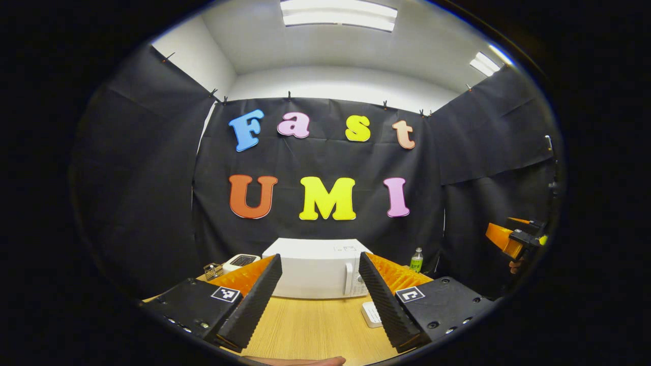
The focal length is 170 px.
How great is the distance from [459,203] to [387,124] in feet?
2.805

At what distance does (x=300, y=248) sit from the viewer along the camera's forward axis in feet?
1.915

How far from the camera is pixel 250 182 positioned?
902 millimetres

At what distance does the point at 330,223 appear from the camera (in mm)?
922

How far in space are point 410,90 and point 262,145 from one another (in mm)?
1697

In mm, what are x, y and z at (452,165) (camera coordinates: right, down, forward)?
(977, -176, 942)

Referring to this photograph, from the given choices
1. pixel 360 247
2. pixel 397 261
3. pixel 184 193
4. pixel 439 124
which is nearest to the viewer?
pixel 360 247

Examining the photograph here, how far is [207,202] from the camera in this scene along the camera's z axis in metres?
0.811

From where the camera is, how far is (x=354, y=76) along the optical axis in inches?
50.61

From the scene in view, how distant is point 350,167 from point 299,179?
1.083ft

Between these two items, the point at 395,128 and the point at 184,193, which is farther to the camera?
the point at 395,128

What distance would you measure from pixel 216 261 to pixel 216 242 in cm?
14.9

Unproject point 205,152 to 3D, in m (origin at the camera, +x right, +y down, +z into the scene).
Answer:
(-0.803, -0.258, 0.864)

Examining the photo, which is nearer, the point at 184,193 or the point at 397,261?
the point at 184,193

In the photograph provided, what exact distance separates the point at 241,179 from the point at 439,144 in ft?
4.966

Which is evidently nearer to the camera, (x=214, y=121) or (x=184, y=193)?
(x=184, y=193)

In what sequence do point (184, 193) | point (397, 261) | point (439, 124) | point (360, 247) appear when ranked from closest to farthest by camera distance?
point (360, 247)
point (184, 193)
point (397, 261)
point (439, 124)

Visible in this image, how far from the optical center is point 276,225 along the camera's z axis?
0.878m

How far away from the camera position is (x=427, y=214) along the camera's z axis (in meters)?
0.949

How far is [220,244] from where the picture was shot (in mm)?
788

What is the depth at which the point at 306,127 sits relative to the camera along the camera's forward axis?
103.2 cm

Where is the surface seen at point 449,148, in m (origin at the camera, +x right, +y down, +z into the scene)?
(1.002, -0.342, 0.986)

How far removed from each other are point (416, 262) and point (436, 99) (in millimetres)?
2010
